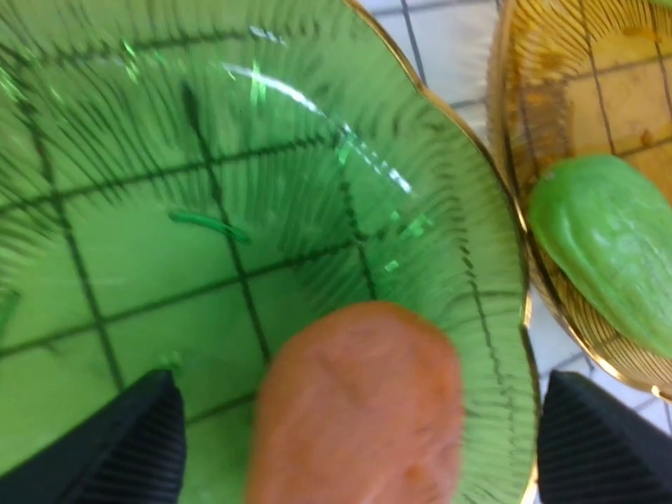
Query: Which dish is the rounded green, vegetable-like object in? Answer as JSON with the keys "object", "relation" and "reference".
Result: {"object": "green vegetable-like object", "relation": "in", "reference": "amber glass dish"}
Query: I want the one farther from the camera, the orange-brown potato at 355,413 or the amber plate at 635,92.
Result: The amber plate
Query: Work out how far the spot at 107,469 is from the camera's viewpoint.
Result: 8.5 cm
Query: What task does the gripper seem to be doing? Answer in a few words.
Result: Picking up or placing food-like items
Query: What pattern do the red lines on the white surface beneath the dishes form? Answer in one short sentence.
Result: The lines are dark rather than red, and they form a grid.
